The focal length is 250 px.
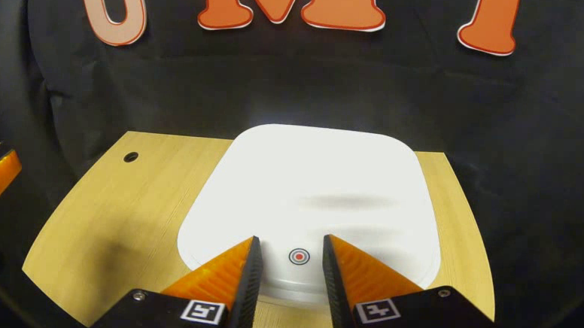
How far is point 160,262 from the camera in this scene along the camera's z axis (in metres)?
0.407

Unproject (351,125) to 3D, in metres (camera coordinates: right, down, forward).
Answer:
(0.137, -0.098, 0.528)

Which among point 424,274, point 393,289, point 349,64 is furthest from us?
point 349,64

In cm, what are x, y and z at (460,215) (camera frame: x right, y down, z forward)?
(39.2, 14.9, 45.0)

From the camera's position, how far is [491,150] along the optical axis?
19.93 inches

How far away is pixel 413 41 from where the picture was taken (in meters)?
0.331

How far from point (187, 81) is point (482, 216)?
1.054 meters

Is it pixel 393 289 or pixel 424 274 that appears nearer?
pixel 393 289

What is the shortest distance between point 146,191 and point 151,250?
0.200 metres

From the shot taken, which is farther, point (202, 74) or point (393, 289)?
point (202, 74)

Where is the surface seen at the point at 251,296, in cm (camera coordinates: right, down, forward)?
(-1.9, 7.3, 9.8)

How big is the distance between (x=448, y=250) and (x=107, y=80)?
99.6 cm

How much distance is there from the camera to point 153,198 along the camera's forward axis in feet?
1.766

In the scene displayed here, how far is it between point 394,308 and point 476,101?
1.812 feet

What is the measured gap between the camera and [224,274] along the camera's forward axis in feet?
0.348

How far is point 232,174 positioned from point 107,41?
581 mm

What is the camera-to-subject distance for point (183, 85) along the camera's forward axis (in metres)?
0.511

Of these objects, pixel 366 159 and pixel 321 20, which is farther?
pixel 321 20

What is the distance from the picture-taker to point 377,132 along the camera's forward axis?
541 millimetres

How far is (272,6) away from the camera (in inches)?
12.27

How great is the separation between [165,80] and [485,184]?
985mm

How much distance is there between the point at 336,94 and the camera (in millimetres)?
462

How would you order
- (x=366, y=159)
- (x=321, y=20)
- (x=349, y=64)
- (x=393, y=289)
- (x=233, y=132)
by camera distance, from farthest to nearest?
(x=233, y=132) > (x=349, y=64) > (x=321, y=20) > (x=366, y=159) > (x=393, y=289)
